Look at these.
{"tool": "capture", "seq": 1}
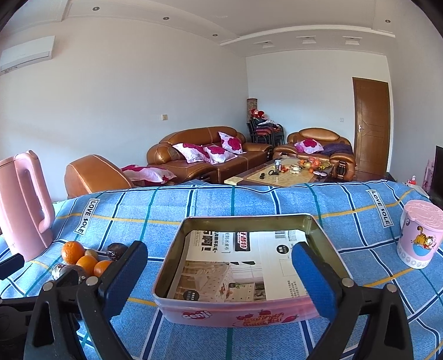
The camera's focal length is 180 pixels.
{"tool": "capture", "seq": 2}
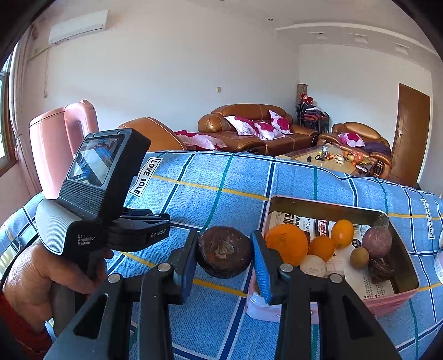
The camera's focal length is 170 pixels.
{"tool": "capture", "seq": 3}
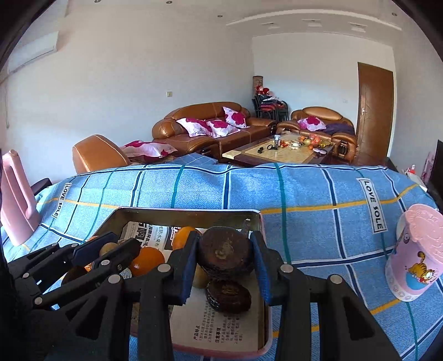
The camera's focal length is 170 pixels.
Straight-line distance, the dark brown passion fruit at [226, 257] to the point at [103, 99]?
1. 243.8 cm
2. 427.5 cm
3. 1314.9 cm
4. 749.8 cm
1. 243.8 cm
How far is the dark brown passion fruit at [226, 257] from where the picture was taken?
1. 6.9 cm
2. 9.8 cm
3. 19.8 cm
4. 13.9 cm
2. 9.8 cm
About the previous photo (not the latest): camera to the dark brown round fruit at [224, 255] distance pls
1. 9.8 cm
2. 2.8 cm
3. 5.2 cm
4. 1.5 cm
1. 9.8 cm
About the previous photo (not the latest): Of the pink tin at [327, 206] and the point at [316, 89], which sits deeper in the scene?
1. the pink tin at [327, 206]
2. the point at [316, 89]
2. the point at [316, 89]
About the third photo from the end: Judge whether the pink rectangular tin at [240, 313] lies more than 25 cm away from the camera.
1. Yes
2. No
2. No
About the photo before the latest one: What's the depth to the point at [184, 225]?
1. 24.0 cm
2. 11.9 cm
1. 24.0 cm
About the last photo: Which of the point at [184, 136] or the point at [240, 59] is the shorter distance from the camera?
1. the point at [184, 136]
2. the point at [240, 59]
1. the point at [184, 136]
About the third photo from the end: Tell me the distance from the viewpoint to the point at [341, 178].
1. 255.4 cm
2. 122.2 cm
1. 255.4 cm
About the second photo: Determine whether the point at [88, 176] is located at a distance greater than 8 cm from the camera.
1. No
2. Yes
2. Yes
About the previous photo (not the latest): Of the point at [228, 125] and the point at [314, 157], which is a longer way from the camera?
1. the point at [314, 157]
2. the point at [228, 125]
2. the point at [228, 125]
